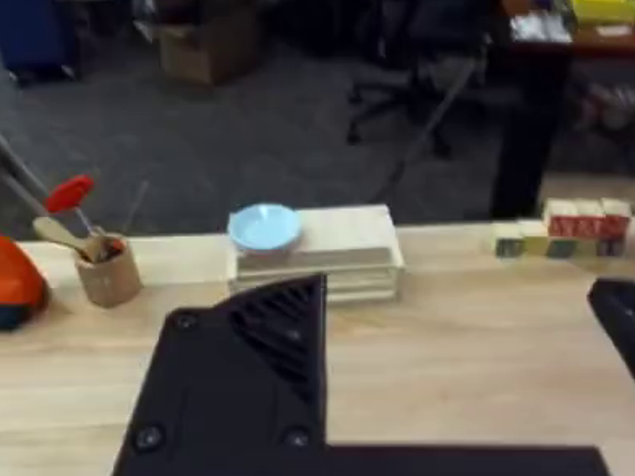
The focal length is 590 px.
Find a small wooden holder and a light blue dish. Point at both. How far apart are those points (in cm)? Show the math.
Small wooden holder: pixel (112, 285), depth ≈ 63.0 cm
Light blue dish: pixel (263, 229), depth ≈ 64.4 cm
Offset across the image ≈ 17.1 cm
Depth offset = 64.4 − 63.0 = 1.4 cm
Distance = √(offset across the image² + depth offset²) = √(17.1² + 1.4²) = 17.2 cm
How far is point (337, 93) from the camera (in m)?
3.112
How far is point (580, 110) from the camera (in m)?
2.766
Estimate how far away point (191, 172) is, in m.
2.524
